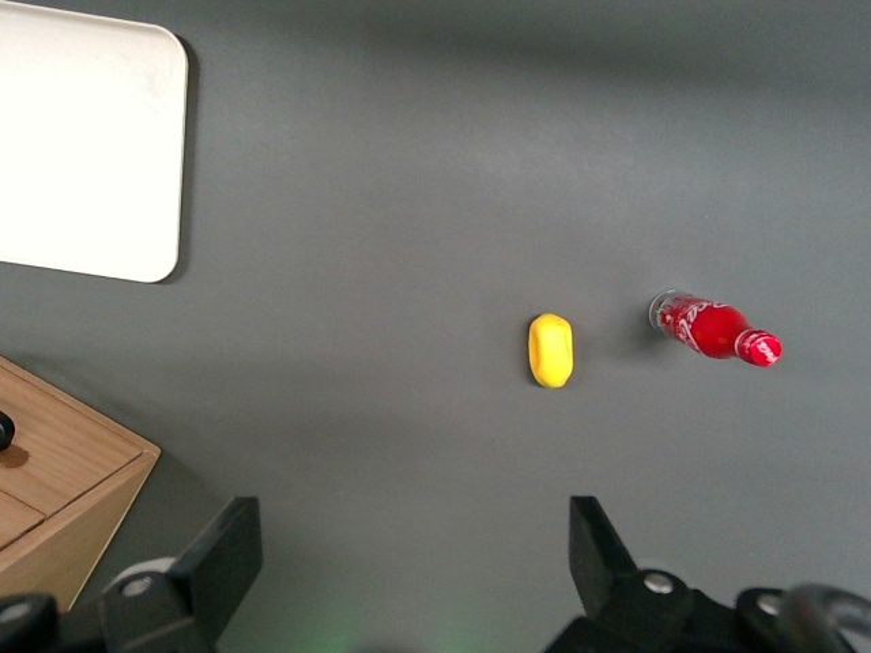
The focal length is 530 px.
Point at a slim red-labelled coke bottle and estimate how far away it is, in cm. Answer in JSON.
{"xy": [712, 327], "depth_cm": 46.4}
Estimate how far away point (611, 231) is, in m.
0.58
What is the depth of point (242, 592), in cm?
12.6
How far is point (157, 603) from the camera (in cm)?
9.1
